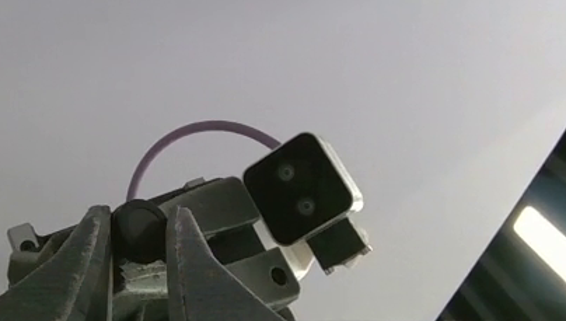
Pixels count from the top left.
| the spot at pixel (x=77, y=156) depth from viewpoint | 739 mm |
| lens-to-spot at pixel (x=149, y=74) distance | 715 mm |
| depth of the spot at pixel (x=320, y=309) | 989 mm |
| distance between the spot at pixel (x=77, y=156) and the spot at pixel (x=143, y=140) | 86 mm |
